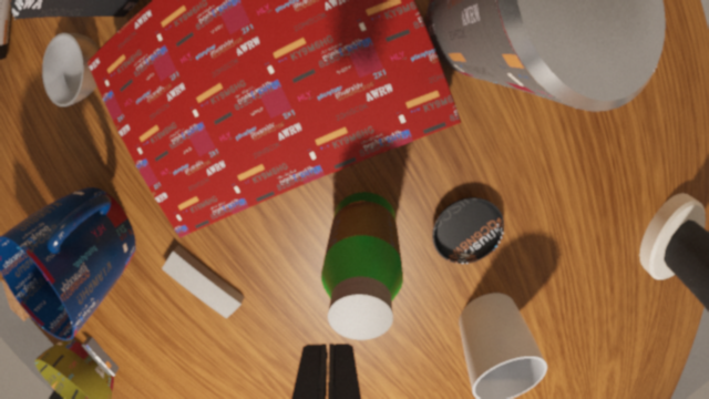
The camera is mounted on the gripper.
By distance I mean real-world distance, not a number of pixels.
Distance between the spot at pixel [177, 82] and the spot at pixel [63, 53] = 15.2 cm
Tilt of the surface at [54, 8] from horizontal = 90°
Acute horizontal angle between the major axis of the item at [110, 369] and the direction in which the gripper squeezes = 74°
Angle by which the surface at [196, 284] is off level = 0°
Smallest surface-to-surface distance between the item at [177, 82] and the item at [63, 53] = 2.0 cm
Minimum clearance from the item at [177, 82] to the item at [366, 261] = 3.0 cm
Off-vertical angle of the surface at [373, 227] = 0°
